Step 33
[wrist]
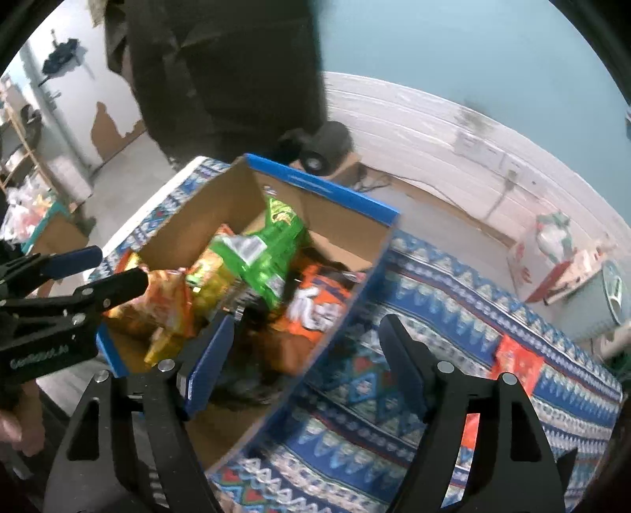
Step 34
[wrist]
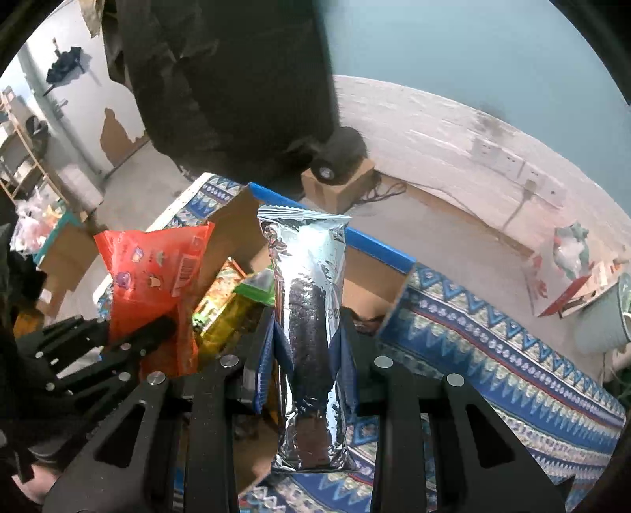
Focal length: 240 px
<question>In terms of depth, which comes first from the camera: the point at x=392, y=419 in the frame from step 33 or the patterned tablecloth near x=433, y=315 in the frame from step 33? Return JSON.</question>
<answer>{"value": "point at x=392, y=419 in the frame from step 33"}</answer>
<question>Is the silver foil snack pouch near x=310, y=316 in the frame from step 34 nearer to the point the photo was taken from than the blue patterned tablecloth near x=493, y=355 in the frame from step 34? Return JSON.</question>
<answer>{"value": true}</answer>
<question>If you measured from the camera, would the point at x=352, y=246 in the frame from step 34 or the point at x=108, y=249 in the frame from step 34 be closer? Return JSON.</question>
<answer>{"value": "point at x=108, y=249 in the frame from step 34"}</answer>
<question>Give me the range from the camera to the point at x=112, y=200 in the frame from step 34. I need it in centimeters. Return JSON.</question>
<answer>{"value_cm": 137.2}</answer>
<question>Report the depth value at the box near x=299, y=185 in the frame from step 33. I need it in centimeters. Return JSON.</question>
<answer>{"value_cm": 28.9}</answer>
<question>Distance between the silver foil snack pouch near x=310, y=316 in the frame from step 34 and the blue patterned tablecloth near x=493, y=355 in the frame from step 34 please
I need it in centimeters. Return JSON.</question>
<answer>{"value_cm": 28.0}</answer>
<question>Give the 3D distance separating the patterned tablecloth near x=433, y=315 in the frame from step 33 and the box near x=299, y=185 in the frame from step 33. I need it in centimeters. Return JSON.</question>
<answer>{"value_cm": 22.7}</answer>
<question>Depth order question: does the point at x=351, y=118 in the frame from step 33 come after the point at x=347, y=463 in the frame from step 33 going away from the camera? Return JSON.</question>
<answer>{"value": true}</answer>
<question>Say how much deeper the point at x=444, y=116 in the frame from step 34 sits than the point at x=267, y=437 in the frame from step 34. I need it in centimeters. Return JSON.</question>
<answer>{"value_cm": 31.6}</answer>
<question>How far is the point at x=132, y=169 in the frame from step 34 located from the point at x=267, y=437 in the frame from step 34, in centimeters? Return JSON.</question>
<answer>{"value_cm": 211.9}</answer>
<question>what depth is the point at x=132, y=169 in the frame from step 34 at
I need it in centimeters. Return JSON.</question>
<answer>{"value_cm": 154.6}</answer>
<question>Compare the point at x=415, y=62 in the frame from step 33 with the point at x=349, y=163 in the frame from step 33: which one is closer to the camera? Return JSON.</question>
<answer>{"value": "point at x=415, y=62 in the frame from step 33"}</answer>
